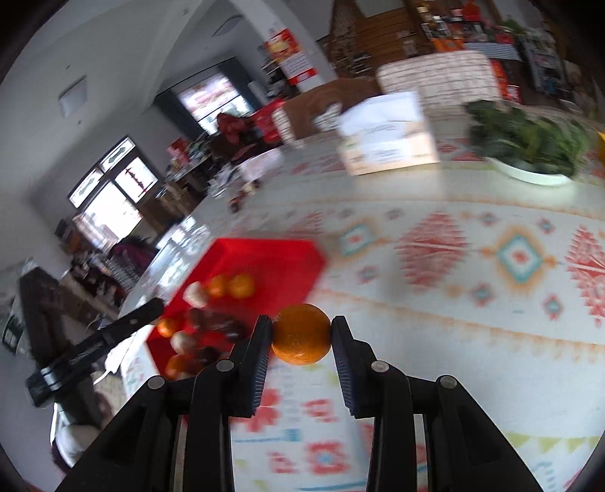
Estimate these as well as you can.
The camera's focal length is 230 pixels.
how far is it the spot at pixel [186, 166] to the spot at pixel [152, 136]
(in meters) Roughly is fine. Reply in plain English.

Measured point to point, the spot at pixel [186, 166] and the spot at pixel [152, 136] are 1.7 metres apart.

Estimate the camera's range to the spot at pixel [303, 274]. (in meters) Roughly is fine. Reply in plain English.

From where the picture was taken, the spot at pixel [303, 274] is about 0.3 metres away.

If I drew a straight line from the spot at pixel [345, 359] to the spot at pixel [303, 274], how long would it be? (in meters) Roughly is fine. Reply in plain English.

The distance separating the spot at pixel [345, 359] and the spot at pixel [303, 274] is roughly 0.2 metres.

Does the gap between the lens and the spot at pixel [186, 166] exceed 2 metres? Reply YES or NO.

YES

How far does the spot at pixel [232, 83] lie from the point of view of this shot? (in meters) Roughly is fine. Reply in plain English.

The spot at pixel [232, 83] sits 5.1 metres from the camera.

